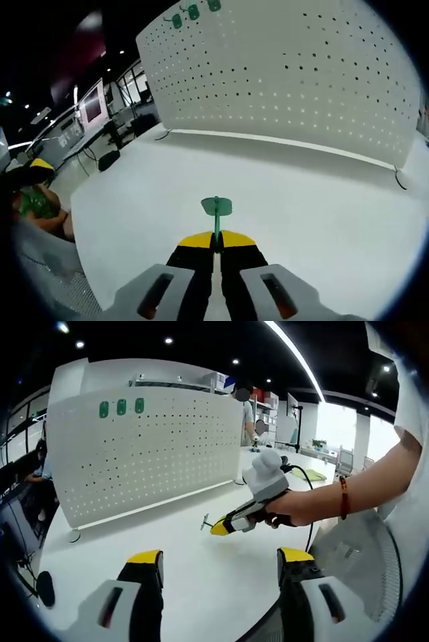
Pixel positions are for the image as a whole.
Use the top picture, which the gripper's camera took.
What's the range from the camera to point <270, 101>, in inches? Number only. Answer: 9.1
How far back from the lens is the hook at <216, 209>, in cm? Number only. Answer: 12.3
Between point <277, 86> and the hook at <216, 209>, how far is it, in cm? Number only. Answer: 22.3
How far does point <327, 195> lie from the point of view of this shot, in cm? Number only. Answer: 15.0
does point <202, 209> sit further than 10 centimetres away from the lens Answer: Yes.
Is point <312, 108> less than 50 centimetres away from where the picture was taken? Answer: Yes.
